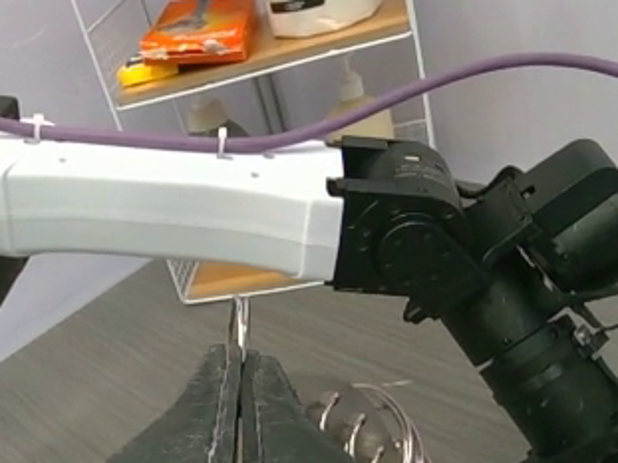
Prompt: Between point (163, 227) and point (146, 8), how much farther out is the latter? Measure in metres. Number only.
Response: 0.620

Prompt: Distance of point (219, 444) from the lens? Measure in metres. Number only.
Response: 0.095

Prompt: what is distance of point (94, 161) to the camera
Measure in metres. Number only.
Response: 0.362

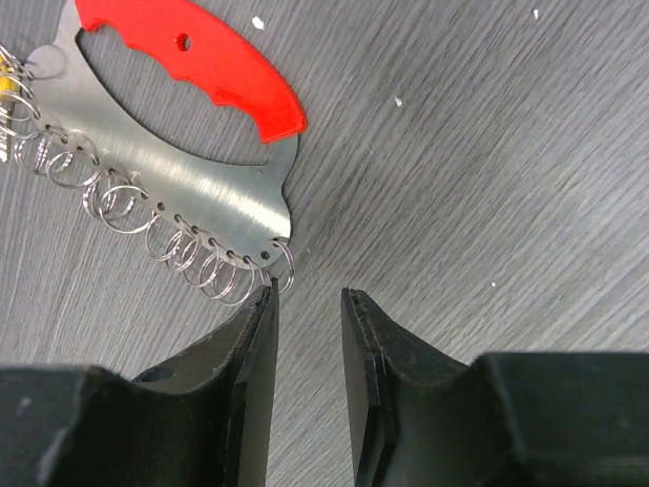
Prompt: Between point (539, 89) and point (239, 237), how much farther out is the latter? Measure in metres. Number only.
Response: 0.049

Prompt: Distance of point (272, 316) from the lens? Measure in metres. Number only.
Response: 0.135

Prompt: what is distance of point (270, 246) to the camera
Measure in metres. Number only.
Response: 0.181

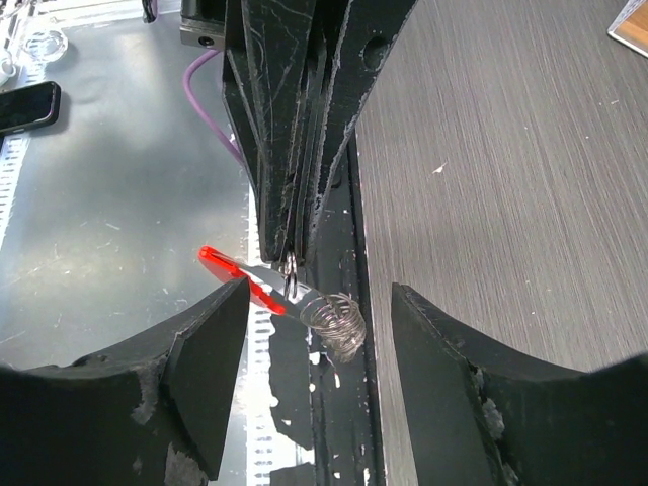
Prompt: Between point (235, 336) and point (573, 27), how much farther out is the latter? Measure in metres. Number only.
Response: 0.417

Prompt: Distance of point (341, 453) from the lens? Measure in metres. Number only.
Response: 0.392

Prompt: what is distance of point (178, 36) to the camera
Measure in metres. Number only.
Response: 0.615

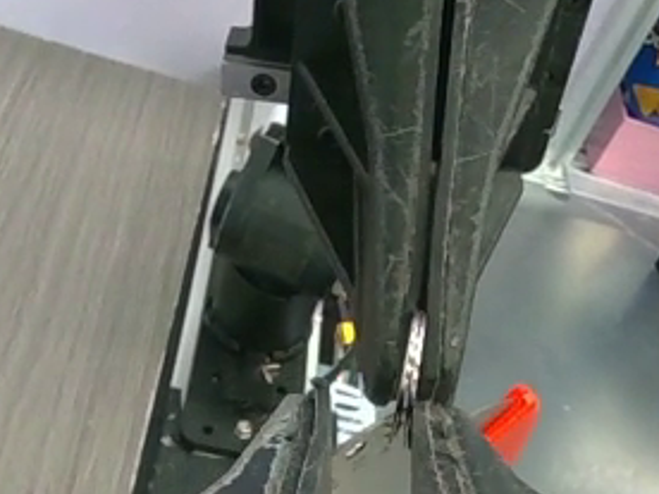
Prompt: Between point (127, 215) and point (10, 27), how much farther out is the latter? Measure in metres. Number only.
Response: 0.147

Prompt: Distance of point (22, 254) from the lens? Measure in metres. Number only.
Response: 0.601

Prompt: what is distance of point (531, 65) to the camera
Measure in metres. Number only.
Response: 0.161

